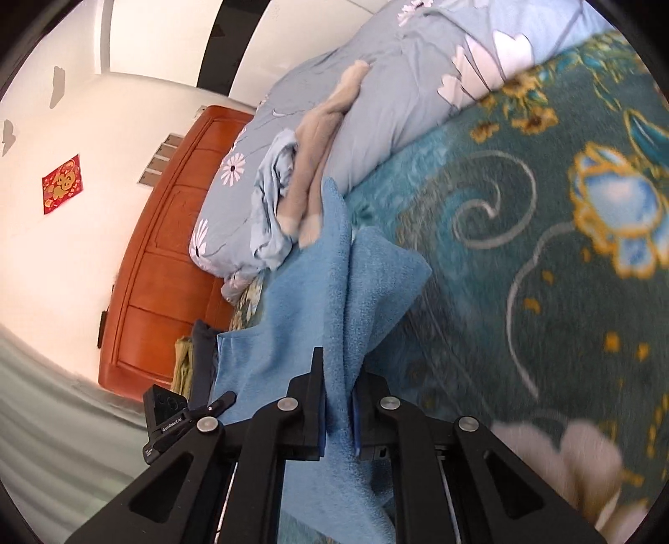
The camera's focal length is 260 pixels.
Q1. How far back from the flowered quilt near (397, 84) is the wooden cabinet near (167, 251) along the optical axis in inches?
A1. Depth difference is 29.8 inches.

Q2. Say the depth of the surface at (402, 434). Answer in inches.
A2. I'd estimate 2.5 inches.

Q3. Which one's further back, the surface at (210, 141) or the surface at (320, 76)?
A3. Looks like the surface at (210, 141).

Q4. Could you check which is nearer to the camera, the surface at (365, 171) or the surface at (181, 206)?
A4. The surface at (365, 171) is in front.

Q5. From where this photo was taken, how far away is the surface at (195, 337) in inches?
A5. I'd say 22.7 inches.

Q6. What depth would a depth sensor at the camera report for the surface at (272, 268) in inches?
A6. It's about 24.0 inches away.

